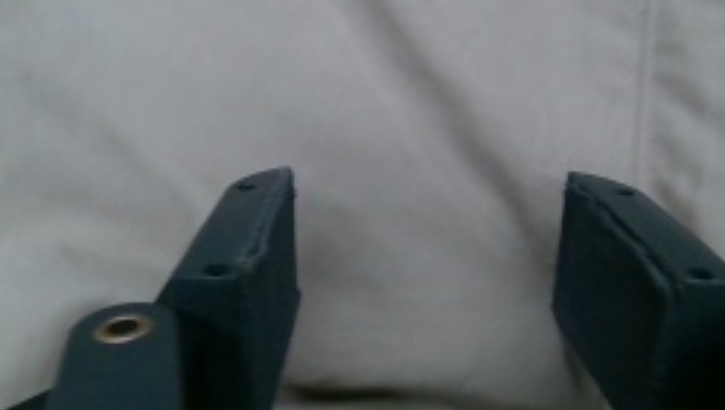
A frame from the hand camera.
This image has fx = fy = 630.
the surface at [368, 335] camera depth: 0.11 m
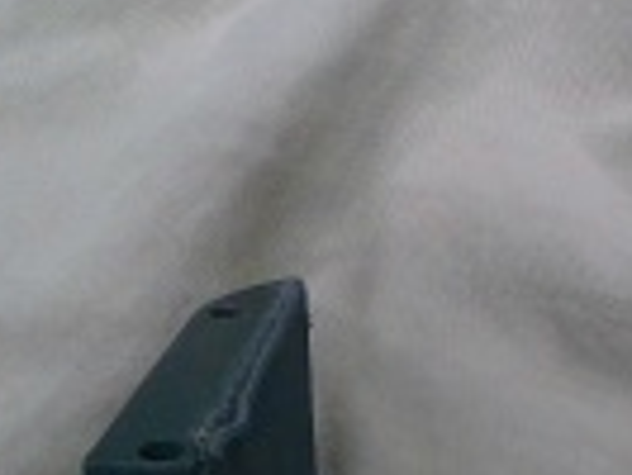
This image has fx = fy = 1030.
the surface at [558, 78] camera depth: 0.16 m
